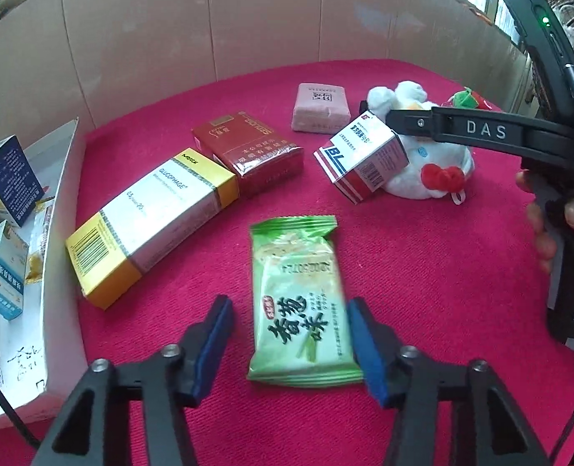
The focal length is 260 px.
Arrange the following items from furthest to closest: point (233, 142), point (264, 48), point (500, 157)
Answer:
point (264, 48) > point (500, 157) > point (233, 142)

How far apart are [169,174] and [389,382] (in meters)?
0.168

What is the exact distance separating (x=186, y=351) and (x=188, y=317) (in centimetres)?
4.7

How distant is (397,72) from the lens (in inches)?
15.57

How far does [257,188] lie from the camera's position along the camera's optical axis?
0.173m

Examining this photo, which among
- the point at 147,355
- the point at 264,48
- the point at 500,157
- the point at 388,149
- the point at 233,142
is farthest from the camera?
the point at 264,48

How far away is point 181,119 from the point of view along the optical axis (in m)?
0.254

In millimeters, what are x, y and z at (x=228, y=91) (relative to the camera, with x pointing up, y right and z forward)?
(191, -79, 303)

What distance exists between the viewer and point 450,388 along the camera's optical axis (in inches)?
2.32

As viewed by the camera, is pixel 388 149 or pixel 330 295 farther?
pixel 388 149

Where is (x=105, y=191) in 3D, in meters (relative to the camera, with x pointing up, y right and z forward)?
(0.037, -0.160, 0.183)

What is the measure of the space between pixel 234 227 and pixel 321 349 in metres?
0.092

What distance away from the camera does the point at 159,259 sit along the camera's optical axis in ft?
0.457

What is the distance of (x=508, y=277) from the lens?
13.1 cm

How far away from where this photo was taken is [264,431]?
8.9 cm

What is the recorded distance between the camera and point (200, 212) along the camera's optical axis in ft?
0.487

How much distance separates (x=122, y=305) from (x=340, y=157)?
15.8cm

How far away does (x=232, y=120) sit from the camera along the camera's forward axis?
0.660 feet

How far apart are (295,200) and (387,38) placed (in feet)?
1.727

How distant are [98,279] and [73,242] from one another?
0.044 metres

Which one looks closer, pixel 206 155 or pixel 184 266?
pixel 184 266

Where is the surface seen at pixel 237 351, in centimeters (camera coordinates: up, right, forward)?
(-5.7, -2.4, 11.3)
